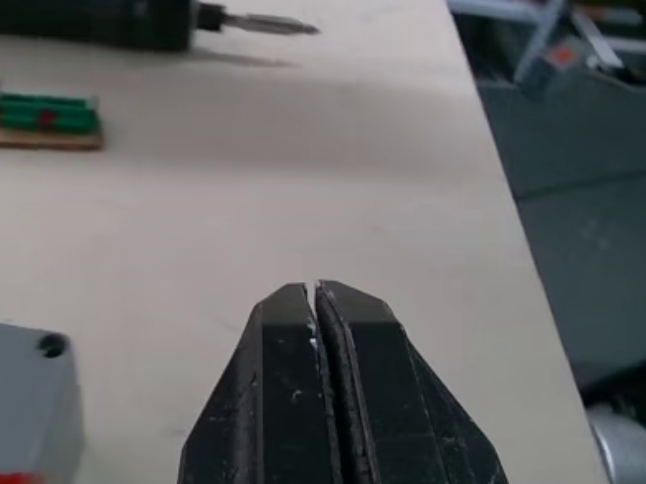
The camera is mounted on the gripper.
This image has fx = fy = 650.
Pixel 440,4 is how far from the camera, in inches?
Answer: Approximately 17.9 in.
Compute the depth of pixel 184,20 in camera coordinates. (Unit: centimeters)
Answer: Approximately 33.1 cm.
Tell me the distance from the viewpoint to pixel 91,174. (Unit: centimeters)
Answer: Approximately 27.3 cm.
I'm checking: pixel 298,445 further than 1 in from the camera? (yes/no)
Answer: Yes.
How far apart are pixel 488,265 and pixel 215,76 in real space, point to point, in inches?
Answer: Approximately 6.6 in.
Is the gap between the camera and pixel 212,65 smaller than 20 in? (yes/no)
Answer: Yes.
